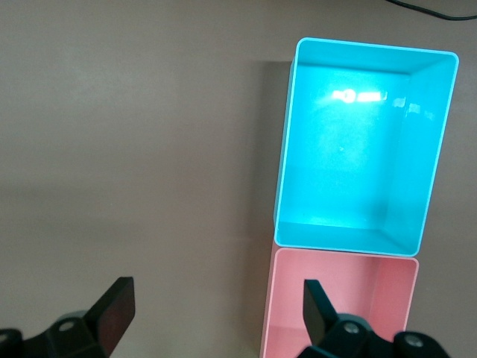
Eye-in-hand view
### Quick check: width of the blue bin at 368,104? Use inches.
9.5 inches

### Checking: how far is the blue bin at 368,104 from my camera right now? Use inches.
20.8 inches

